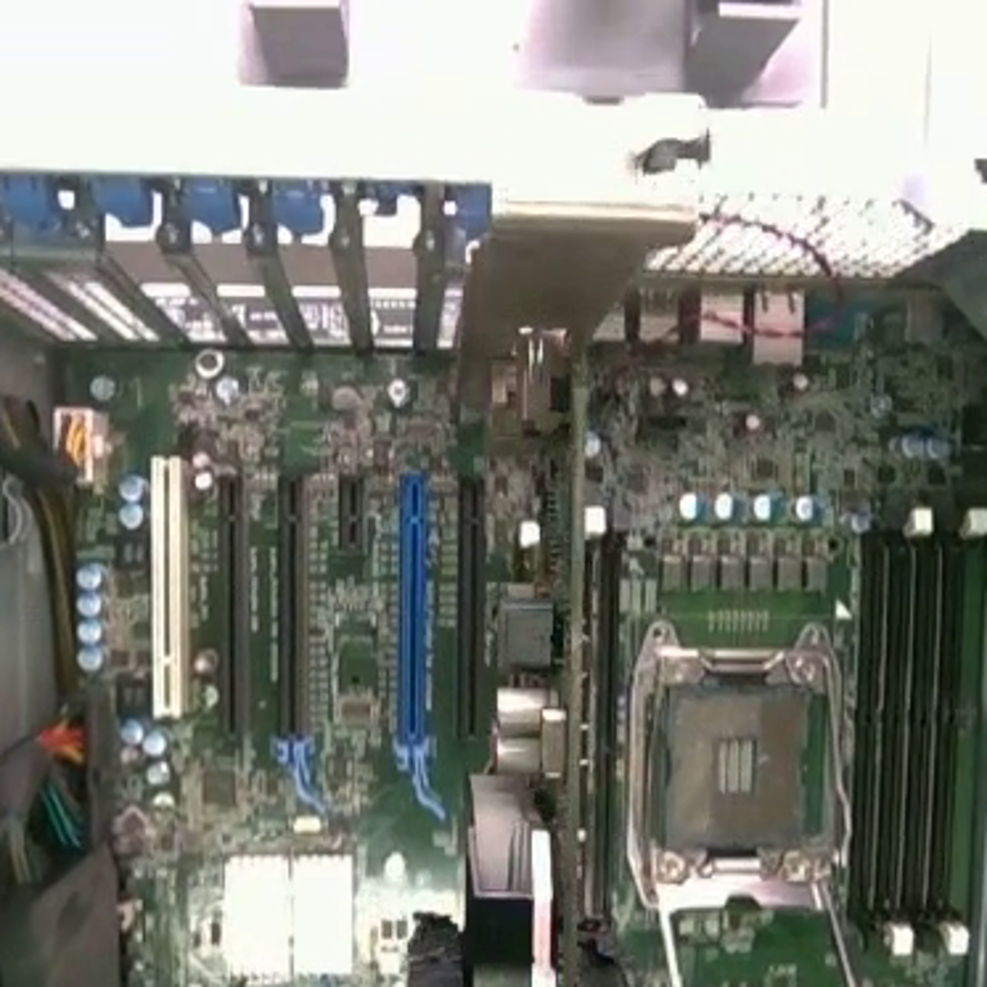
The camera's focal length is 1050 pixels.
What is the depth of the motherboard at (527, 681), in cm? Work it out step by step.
True size ~ 31.5 cm
Opposite edges: (85, 681), (975, 681)
Size in pixels = 975 - 85 = 890 px
Depth = focal length * true size / size in pixels = 1050 * 31.5 / 890 = 37.2 cm
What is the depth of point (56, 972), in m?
0.285
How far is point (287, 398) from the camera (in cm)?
35.7
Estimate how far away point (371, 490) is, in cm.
36.0
